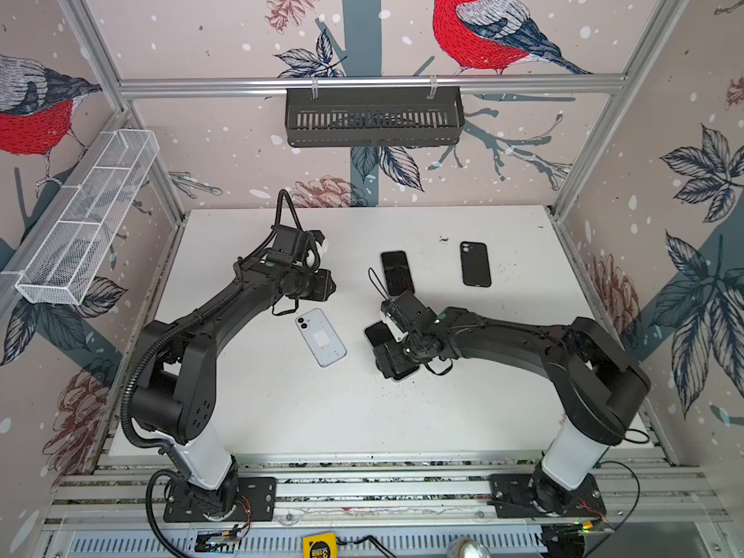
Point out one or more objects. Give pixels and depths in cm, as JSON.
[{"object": "pink phone case", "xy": [399, 280], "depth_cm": 107.8}, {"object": "horizontal aluminium rail", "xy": [378, 83], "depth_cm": 96.2}, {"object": "yellow tape measure", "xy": [316, 547], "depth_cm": 68.3}]
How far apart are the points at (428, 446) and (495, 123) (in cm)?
80.1
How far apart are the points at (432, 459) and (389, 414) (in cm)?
12.0
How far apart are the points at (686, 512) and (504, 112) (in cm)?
90.9
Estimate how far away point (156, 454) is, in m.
0.513
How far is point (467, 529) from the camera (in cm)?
72.0
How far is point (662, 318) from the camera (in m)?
0.857
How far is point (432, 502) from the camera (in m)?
0.753
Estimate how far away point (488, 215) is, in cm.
124.2
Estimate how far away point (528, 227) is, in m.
1.199
